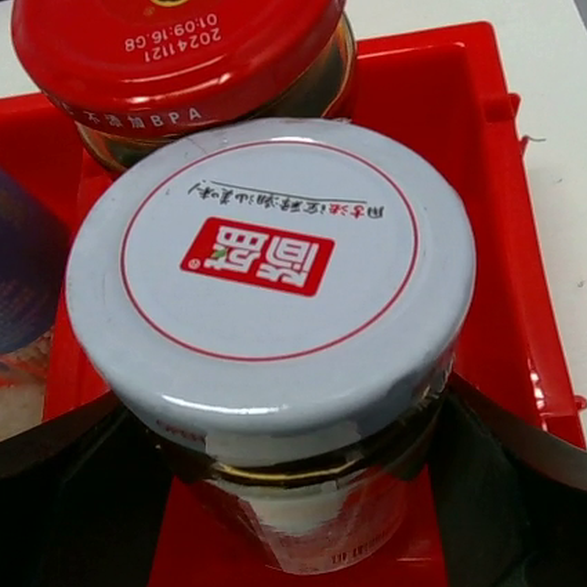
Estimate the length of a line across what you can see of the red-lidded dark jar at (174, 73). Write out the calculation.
True span ≈ 6.1 cm
Edge pixels: (26, 73), (351, 73)
Span in the image = 351 - 26 = 325 px
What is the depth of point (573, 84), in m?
0.24
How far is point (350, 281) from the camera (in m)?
0.08
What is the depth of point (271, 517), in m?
0.10
